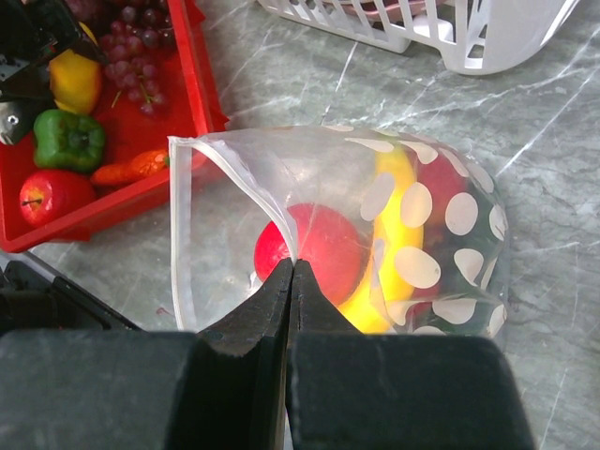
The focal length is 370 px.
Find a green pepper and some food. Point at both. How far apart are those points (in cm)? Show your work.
Green pepper: at (71, 140), depth: about 43.5 cm
Food: at (51, 194), depth: about 41.6 cm
Offset across the image: about 6.7 cm
Depth offset = 43.5 - 41.6 = 1.9 cm
Distance = sqrt(offset across the image^2 + depth offset^2) = sqrt(6.7^2 + 1.9^2) = 7.0 cm
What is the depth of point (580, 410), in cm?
28.4
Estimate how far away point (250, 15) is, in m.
0.440
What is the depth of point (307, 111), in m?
0.398
